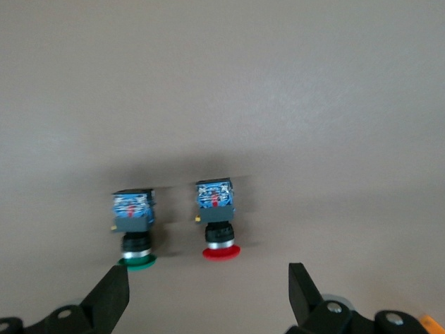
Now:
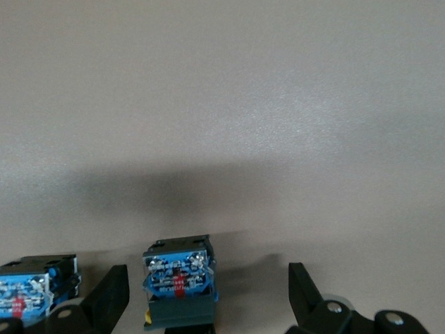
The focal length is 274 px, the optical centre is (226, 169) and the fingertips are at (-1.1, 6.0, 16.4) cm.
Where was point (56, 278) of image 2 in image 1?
[147, 198]
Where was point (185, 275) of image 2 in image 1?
[218, 194]
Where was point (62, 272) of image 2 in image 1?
[149, 196]
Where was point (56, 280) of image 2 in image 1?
[147, 199]
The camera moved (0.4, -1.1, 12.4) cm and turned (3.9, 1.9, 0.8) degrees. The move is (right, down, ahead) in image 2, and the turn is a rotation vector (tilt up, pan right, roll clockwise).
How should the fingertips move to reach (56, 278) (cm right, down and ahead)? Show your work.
Match in image 1: (147, 198)
Lens distortion: small
Corrected for the turn = (147, 198) rotated by (-3.9, -1.9, -0.8) degrees = (137, 219)
Shift in x = 137 - 56 = 81 px
Pixels from centre = 137 - 226 = -89 px
Depth = (focal length * move right - pixels from centre * move ahead) / shift = (274 * 0.4 - (-89) * 12.4) / 81 = (109.6 - (-1103.6)) / 81 = 1213.2 / 81 = 15.0 cm
Right of the camera: about -9.5 cm
Down from the camera: about 6.0 cm
Offset = (right, down, depth) - fingertips = (-9.5, 6.0, 15.0) - (-1.1, 6.0, 16.4) = (-8.4, 0.0, -1.4) cm
Between the fingers? no
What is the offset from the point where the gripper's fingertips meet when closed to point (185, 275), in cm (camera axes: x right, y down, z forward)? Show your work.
Match in image 1: (218, 194)
Lens distortion: small
Corrected for the turn = (218, 194) rotated by (-3.9, -1.9, -0.8) degrees = (209, 213)
Shift in y = 213 - 275 = -62 px
Pixels from centre = 213 - 169 = 44 px
Depth = (focal length * move down - pixels from centre * move ahead) / shift = (274 * (-1.1) - 44 * 12.4) / (-62) = (-301.4 - 545.6) / (-62) = -847 / (-62) = 13.7 cm
Right of the camera = (x - centre x) * depth / focal length = (185 - 226) * 13.7 / 274 = -2.0 cm
Down from the camera = (y - centre y) * depth / focal length = (275 - 169) * 13.7 / 274 = 5.3 cm
Offset = (right, down, depth) - fingertips = (-2.0, 5.3, 13.7) - (-1.1, 6.0, 16.4) = (-0.9, -0.7, -2.7) cm
Between the fingers? maybe
